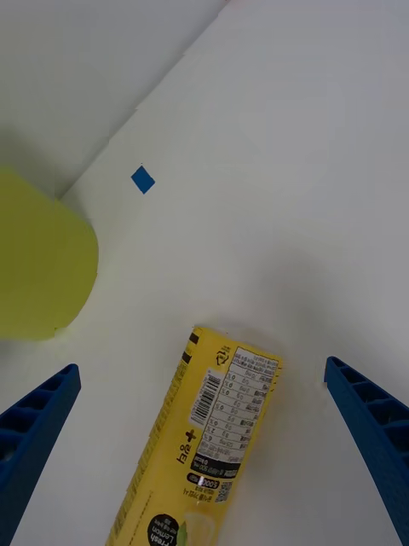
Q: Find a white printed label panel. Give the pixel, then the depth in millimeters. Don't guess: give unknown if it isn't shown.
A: <238, 397>, 190 millimeters
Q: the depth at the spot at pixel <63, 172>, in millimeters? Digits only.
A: 440
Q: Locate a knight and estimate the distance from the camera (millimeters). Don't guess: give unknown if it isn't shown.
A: unknown
